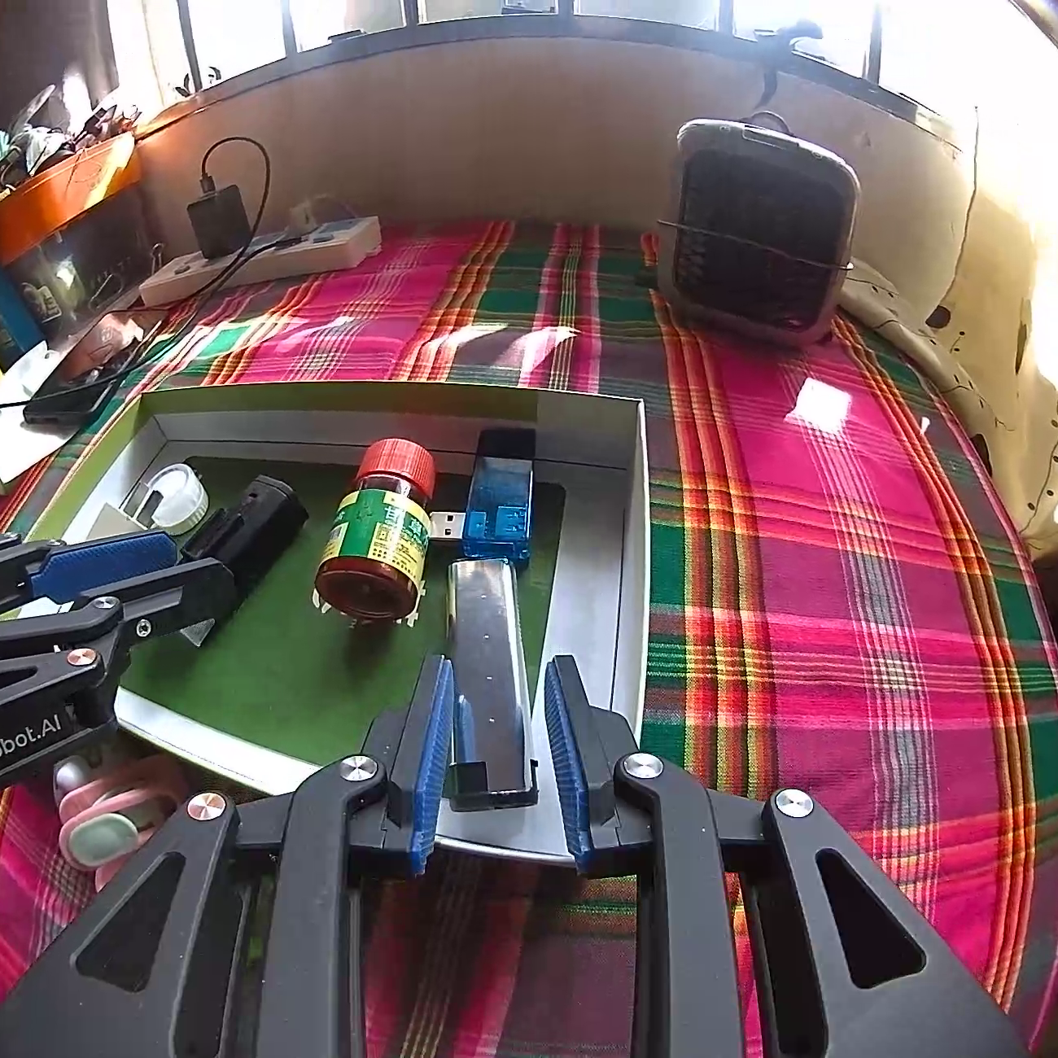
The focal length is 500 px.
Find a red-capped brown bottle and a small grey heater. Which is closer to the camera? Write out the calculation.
Red-capped brown bottle: at (379, 530), depth ~ 14.5 cm
Small grey heater: at (756, 228), depth ~ 20.9 cm
Depths: 14.5 < 20.9
Closer to the camera: red-capped brown bottle
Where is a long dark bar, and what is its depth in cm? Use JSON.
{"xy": [487, 651], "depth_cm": 14.1}
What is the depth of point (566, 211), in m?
0.393
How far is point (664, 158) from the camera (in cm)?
32.7
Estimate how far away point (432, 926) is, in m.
0.105
